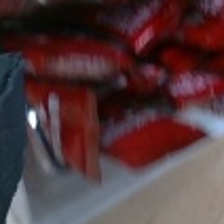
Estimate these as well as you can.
Depth reading at the red sweets at pixel (155, 62)? Roughly is fine.
14 centimetres
What's the distance to the surface at (45, 93) from the camera position? Roughly is fine.
14 centimetres
Please tell me the depth of the surface at (212, 172) as seen from the camera. Roughly is fine.
24 centimetres
What's the camera depth reading for the surface at (119, 127)? Roughly is fine.
13 centimetres
Say whether the surface at (56, 56) is located less than 7 centimetres from the camera that shot this. Reply YES or NO.
NO
